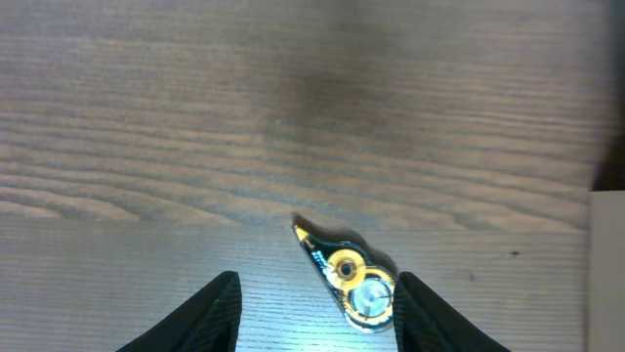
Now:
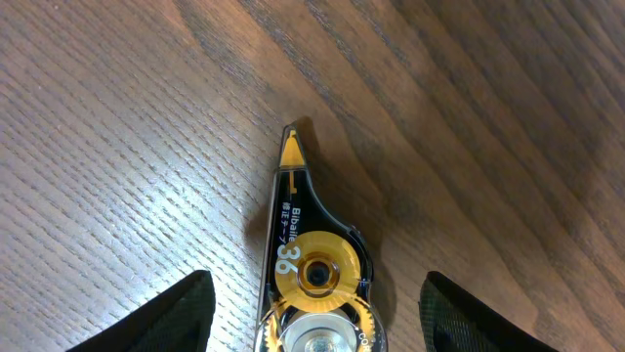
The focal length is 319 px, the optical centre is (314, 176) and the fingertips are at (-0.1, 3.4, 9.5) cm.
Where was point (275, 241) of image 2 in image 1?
[319, 269]
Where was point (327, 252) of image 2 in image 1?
[342, 259]
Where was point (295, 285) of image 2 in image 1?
[341, 281]
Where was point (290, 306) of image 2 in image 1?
[347, 291]
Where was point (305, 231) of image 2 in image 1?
[327, 257]
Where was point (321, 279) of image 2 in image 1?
[349, 270]
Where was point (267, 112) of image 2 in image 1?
[281, 226]
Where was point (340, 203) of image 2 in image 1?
[335, 237]
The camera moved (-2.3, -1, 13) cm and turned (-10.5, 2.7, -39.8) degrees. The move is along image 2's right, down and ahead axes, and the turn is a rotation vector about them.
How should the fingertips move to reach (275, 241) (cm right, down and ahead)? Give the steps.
Same point in image 1: (319, 269)
Lens distortion: small
Without the rotation = (319, 269) rotated by (10.5, -2.7, 39.8) degrees = (265, 190)
Shift in y = 190 - 241 = -51 px
Pixels from centre = 190 - 176 = 14 px
Depth = (focal length * move down - pixels from centre * move ahead) / shift = (319 * (-1) - 14 * 13) / (-51) = (-319 - 182) / (-51) = -501 / (-51) = 9.8 cm
Right of the camera = (x - centre x) * depth / focal length = (275 - 314) * 9.8 / 319 = -1.2 cm
Down from the camera = (y - centre y) * depth / focal length = (241 - 176) * 9.8 / 319 = 2.0 cm
From the fingertips = (right, down, depth) - fingertips = (-1.2, 2.0, 9.8) - (-0.1, 3.4, 9.5) = (-1.1, -1.4, 0.3) cm
Between the fingers? maybe
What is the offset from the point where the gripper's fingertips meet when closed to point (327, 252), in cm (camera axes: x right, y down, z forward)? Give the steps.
Same point in image 1: (342, 259)
Lens distortion: small
Without the rotation = (342, 259) rotated by (10.5, -2.7, 39.8) degrees = (289, 197)
Shift in y = 197 - 252 = -55 px
Pixels from centre = 197 - 176 = 21 px
Depth = (focal length * move down - pixels from centre * move ahead) / shift = (319 * (-1) - 21 * 13) / (-55) = (-319 - 273) / (-55) = -592 / (-55) = 10.8 cm
Right of the camera = (x - centre x) * depth / focal length = (327 - 314) * 10.8 / 319 = 0.4 cm
Down from the camera = (y - centre y) * depth / focal length = (252 - 176) * 10.8 / 319 = 2.6 cm
From the fingertips = (right, down, depth) - fingertips = (0.4, 2.6, 10.8) - (-0.1, 3.4, 9.5) = (0.5, -0.8, 1.3) cm
Between the fingers? maybe
